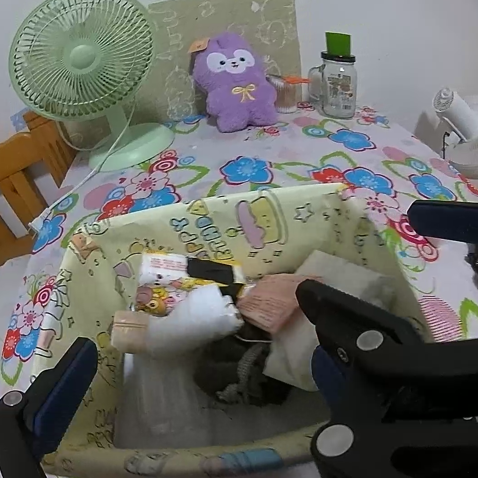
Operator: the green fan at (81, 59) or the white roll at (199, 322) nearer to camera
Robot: the white roll
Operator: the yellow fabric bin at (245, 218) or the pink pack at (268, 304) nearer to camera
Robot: the pink pack
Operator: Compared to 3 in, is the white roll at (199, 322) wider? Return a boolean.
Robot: false
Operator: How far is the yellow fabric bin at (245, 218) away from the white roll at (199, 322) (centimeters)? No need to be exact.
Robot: 7 cm
